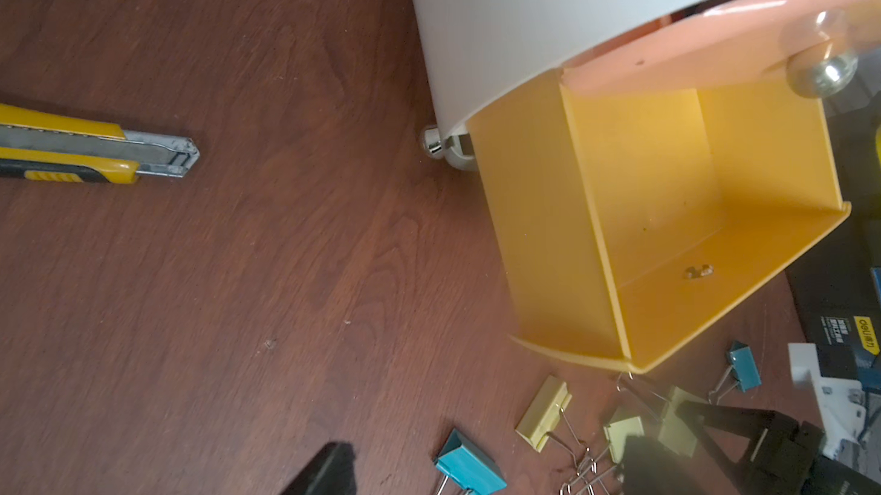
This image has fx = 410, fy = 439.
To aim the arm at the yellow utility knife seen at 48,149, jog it 20 centimeters to the left and 3 centimeters up.
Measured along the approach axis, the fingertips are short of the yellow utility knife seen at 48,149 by 12 centimeters.
